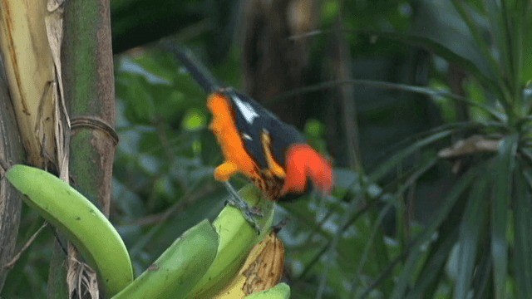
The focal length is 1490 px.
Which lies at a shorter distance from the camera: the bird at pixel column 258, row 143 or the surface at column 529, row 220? the bird at pixel column 258, row 143
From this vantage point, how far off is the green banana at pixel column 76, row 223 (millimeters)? 1262 millimeters
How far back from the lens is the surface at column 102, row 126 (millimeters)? 1338 millimeters
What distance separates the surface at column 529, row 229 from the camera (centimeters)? 177.9 centimeters
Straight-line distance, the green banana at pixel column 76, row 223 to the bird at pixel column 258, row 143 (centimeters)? 30.6 centimeters
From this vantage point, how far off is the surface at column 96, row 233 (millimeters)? 1271 millimeters
